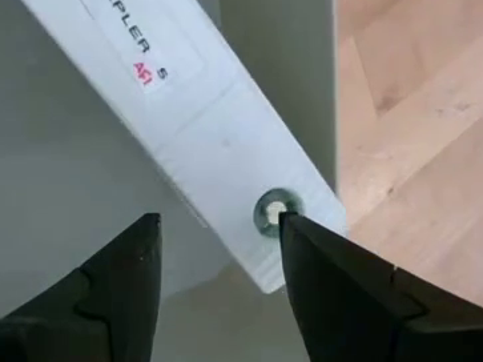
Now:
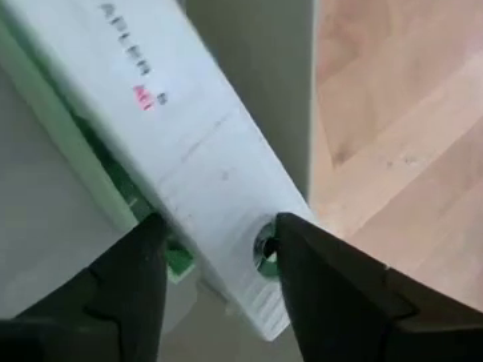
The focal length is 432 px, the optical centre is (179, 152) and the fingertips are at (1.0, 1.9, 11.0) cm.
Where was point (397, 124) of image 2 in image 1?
[447, 68]
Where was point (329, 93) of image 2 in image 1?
[370, 38]
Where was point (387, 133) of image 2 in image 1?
[437, 79]
